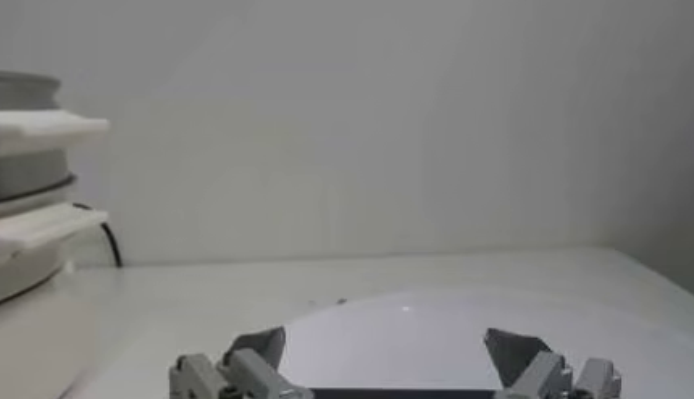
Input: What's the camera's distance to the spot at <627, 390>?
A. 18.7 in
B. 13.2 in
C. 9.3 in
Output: B
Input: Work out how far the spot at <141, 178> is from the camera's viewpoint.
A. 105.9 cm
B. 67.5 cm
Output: B
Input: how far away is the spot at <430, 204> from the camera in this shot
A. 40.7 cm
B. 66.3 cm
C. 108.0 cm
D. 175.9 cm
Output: B
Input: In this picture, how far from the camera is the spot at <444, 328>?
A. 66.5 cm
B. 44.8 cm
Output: B
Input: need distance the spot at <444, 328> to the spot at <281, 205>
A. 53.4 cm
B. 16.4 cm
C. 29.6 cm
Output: C
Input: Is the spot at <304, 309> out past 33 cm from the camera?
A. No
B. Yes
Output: B
